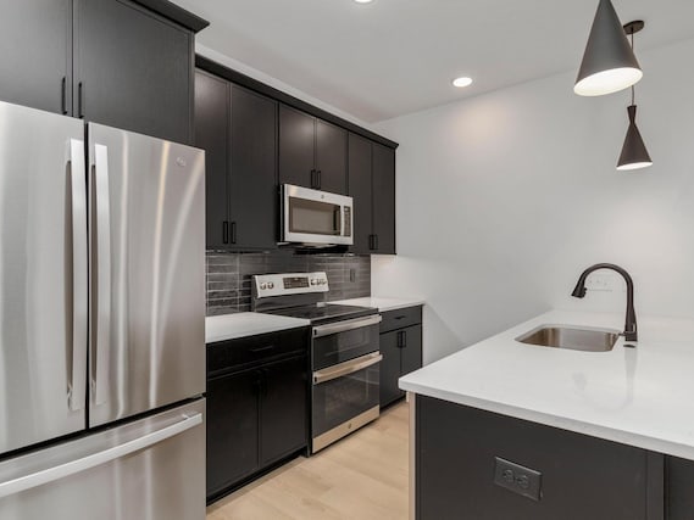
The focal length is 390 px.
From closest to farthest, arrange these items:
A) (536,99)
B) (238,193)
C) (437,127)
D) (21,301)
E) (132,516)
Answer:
(21,301), (132,516), (238,193), (536,99), (437,127)

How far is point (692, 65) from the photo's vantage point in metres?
2.27

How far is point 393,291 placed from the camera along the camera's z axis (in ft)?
12.1

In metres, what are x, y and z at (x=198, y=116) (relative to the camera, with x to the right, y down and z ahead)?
(-0.80, -0.77, 2.11)

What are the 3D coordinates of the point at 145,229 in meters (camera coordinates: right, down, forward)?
(-0.75, -0.11, 1.47)

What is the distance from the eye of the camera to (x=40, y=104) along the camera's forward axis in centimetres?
133

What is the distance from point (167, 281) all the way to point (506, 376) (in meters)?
1.27

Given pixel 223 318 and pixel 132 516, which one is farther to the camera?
pixel 223 318

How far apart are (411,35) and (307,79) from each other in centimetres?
89

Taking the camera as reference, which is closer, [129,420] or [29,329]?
[29,329]

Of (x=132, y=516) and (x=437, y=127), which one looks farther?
(x=437, y=127)

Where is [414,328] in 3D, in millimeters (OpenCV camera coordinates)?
(595, 600, 3380)

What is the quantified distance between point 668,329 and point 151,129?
8.59 ft

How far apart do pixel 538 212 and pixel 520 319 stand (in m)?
0.82

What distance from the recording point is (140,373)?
146cm

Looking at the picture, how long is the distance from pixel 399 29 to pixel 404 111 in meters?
1.29

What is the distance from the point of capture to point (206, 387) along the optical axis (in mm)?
1841

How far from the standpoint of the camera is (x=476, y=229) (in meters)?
3.14

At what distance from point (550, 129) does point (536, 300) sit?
4.13ft

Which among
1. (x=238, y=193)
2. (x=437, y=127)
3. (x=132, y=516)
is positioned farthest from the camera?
(x=437, y=127)

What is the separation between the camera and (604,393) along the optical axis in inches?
39.9

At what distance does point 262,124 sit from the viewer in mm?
2467

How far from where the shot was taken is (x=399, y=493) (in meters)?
2.05
